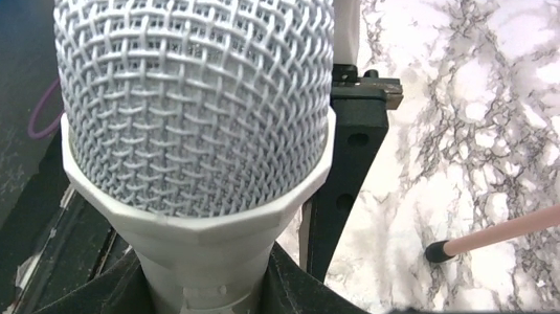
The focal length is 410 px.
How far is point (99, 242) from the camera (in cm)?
44.0
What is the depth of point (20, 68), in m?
0.61
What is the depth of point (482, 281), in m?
0.38
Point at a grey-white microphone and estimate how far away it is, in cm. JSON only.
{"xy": [194, 42], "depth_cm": 5.6}
